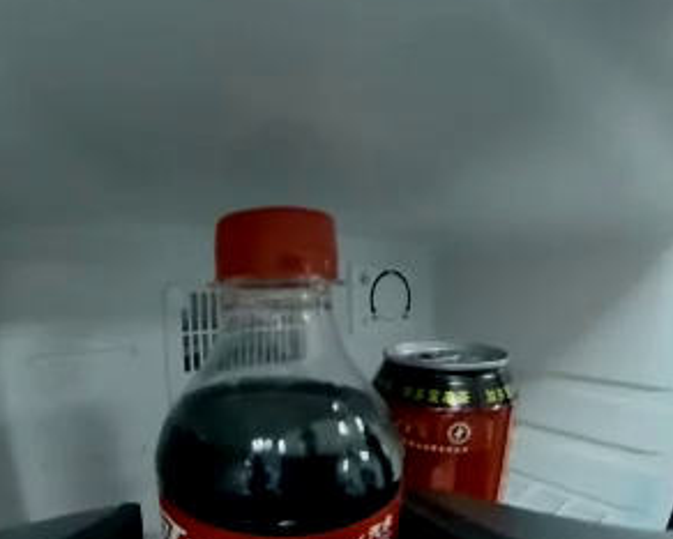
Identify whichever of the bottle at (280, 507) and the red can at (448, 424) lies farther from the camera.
red can

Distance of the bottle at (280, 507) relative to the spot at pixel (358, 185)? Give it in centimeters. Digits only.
13.0

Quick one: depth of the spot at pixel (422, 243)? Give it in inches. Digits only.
11.0

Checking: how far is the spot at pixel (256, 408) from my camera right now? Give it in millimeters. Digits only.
69

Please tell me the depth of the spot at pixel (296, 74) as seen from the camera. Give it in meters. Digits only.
0.075

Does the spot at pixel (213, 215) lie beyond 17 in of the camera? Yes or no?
no

